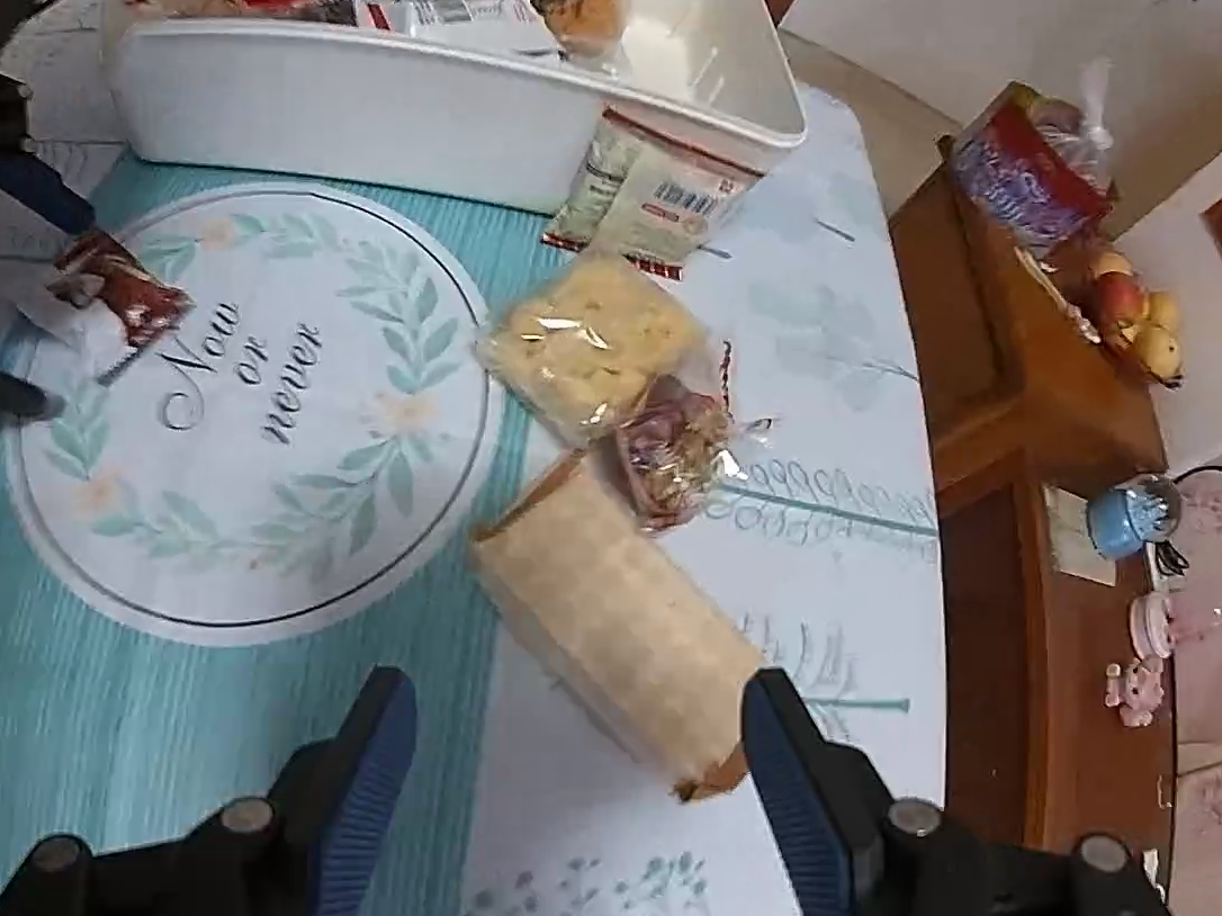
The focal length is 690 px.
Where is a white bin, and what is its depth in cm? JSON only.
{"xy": [450, 110], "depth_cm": 24.0}
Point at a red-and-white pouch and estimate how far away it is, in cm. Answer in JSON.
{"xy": [648, 189], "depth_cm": 25.9}
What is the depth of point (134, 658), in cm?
19.1
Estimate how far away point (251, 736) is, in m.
0.20
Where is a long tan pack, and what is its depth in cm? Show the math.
Location: (614, 628)
Edges: (522, 494), (741, 781)
Apparent size = √((741 - 522)² + (781 - 494)²) = 361 px
Real size ≈ 12.7 cm
Depth = focal length × real size / apparent size = 690 × 12.7 / 361 = 24.3 cm
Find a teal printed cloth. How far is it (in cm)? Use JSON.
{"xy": [214, 696], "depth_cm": 19.6}
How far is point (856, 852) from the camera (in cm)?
6.9
